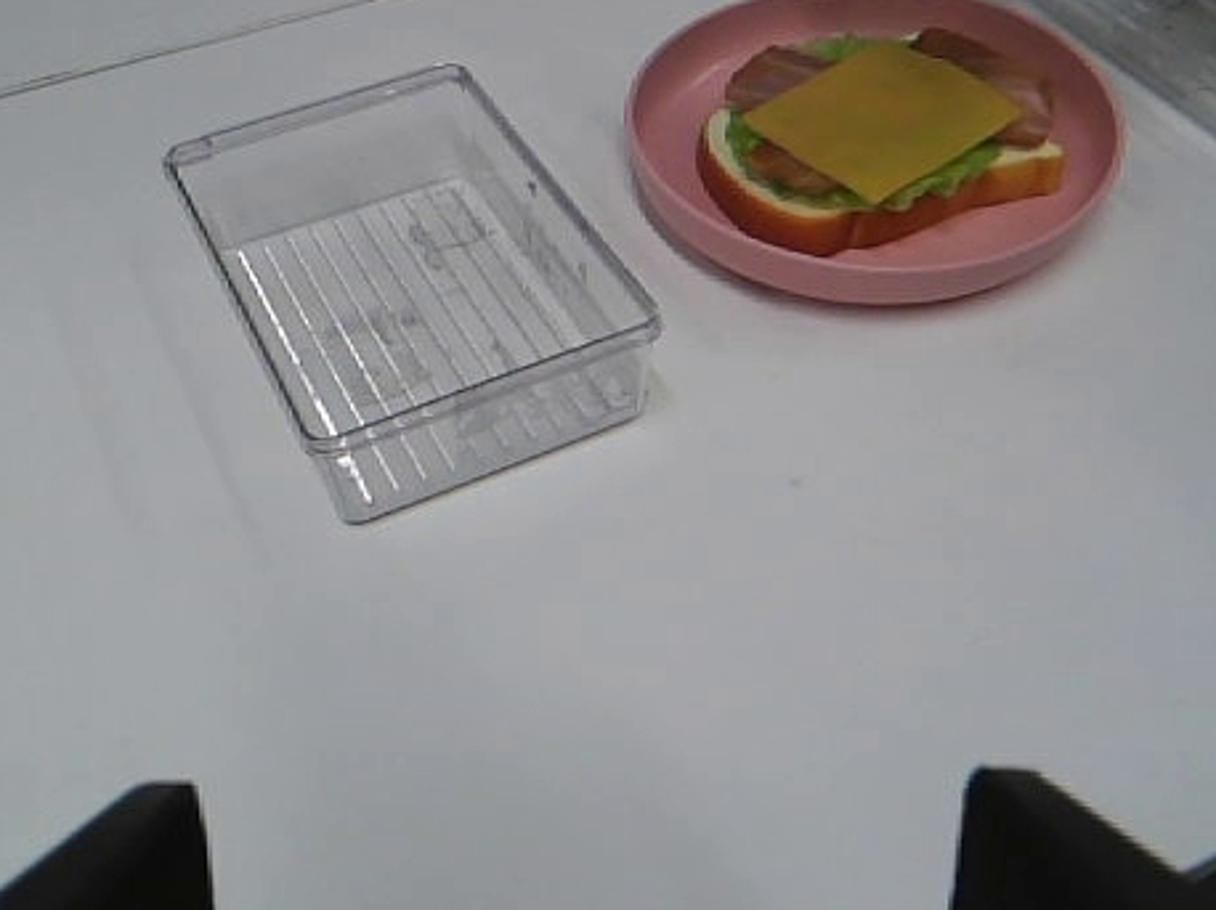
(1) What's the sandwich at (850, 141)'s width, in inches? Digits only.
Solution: 6.1
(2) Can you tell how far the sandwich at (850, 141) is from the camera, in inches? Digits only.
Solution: 21.5
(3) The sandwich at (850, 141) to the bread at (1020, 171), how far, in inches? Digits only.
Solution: 2.9
